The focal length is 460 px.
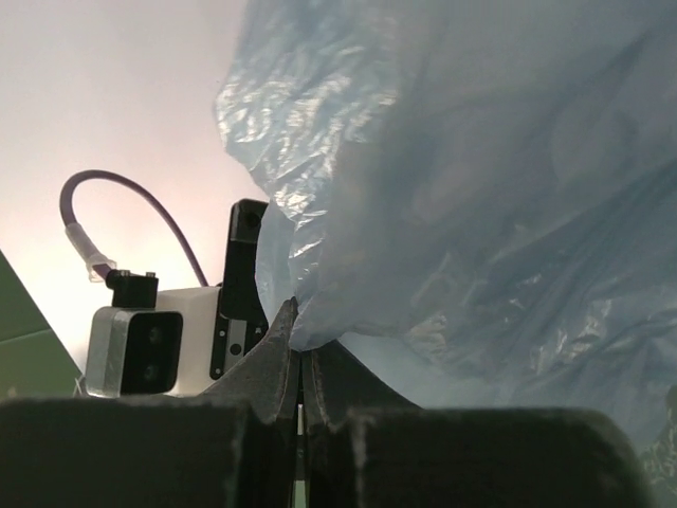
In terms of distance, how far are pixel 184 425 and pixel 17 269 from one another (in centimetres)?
98.7

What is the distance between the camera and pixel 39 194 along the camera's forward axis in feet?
2.467

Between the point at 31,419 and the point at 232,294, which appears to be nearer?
the point at 31,419

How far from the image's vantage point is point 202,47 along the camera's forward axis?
687mm

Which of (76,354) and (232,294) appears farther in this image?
(76,354)

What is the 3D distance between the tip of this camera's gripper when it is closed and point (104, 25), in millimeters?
702

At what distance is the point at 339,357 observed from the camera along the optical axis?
3.72 inches

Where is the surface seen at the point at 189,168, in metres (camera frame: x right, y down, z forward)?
(-0.256, -0.146, 0.766)

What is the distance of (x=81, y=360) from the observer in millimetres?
934

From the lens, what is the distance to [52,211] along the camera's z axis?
0.771 m

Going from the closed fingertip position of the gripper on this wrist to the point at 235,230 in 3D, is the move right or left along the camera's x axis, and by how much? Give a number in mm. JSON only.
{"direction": "left", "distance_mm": 41}

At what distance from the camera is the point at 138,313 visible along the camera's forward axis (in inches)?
8.09

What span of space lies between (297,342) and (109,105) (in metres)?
0.744

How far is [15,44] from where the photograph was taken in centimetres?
64.4

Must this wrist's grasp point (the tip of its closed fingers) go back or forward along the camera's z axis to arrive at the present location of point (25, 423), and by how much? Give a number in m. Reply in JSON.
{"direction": "back", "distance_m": 0.118}

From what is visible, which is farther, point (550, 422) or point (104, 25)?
point (104, 25)

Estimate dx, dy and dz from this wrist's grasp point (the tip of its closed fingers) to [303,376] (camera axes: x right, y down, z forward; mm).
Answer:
(5, 7, -61)

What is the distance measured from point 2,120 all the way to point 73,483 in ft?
2.857

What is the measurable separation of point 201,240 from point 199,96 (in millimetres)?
255

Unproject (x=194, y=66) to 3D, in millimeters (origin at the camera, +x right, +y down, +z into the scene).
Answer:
(-227, -294, 696)

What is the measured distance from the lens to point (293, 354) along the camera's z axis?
0.096m

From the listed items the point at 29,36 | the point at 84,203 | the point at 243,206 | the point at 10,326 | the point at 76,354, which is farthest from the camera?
the point at 10,326

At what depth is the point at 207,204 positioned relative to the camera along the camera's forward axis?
2.618 ft

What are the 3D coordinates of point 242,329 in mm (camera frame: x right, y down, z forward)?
(-51, 40, 239)

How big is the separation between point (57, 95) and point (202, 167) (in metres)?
0.247

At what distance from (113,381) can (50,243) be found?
0.743 metres

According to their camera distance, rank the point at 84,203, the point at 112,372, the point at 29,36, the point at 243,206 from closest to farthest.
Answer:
the point at 112,372
the point at 243,206
the point at 29,36
the point at 84,203
